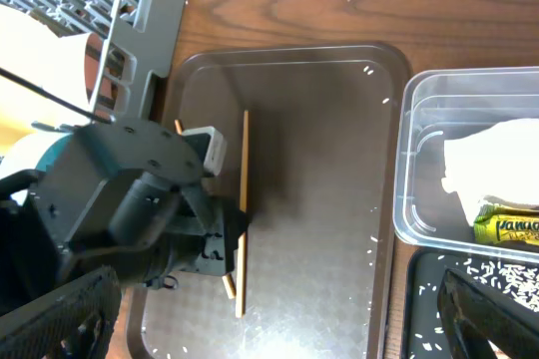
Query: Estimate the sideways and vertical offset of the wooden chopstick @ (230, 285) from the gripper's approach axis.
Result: The sideways and vertical offset from the gripper's axis to the wooden chopstick @ (230, 285) is 5.2 cm left and 19.4 cm down.
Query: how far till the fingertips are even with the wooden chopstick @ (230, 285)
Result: The approach depth from the fingertips to the wooden chopstick @ (230, 285) is about 21.3 cm.
